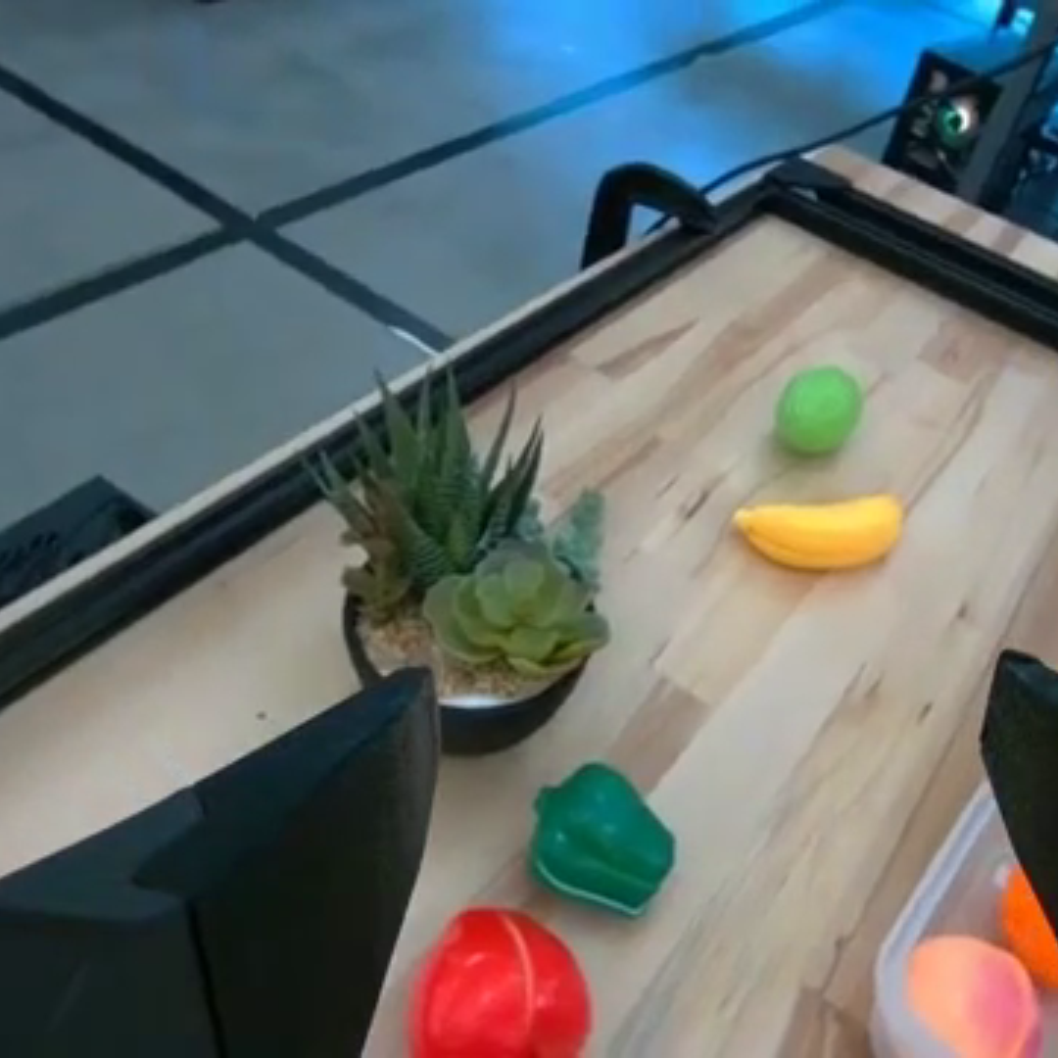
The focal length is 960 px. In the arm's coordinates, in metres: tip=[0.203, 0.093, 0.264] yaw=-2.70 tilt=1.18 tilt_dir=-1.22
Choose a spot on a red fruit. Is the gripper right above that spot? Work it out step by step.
Red fruit: at (501, 994)
Going straight down, the gripper lands: below the picture
Offset right in the picture ≈ -0.002 m
Offset up in the picture ≈ 0.053 m
Picture right, in the arm's axes = (cos(yaw), sin(yaw)) = (cos(-2.70), sin(-2.70)) = (-0.904, -0.427)
Picture up, in the arm's axes = (-sin(yaw), cos(yaw)) = (0.427, -0.904)
Move = offset right × picture right + offset up × picture up = -0.002 × (-0.904, -0.427) + 0.053 × (0.427, -0.904) = (0.024, -0.047) m
Target = tip + move = (0.203, 0.093) + (0.024, -0.047) = (0.227, 0.046) m
Distance to move = √(0.024² + (-0.047)²) = 0.053 m
Lined up (within 0.02 m)? 0.053 ≥ 0.02, so no
